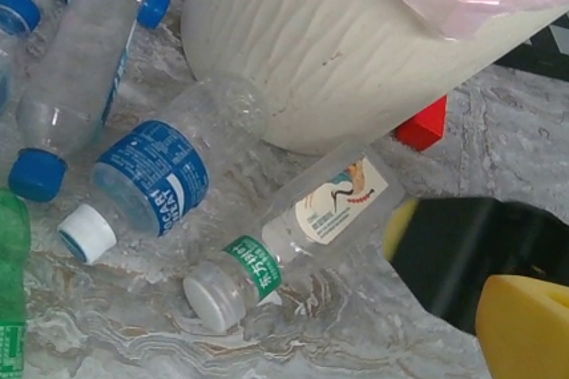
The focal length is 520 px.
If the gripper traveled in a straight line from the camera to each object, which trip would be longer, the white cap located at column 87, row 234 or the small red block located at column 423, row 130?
The small red block
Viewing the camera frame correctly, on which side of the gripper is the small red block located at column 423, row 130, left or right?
Right
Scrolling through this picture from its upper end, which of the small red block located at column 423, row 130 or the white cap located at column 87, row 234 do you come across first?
The small red block
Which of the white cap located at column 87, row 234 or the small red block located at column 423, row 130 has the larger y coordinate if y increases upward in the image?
The small red block
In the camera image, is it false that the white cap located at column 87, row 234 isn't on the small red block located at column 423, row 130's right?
No
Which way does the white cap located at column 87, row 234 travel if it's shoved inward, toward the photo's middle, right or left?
Right
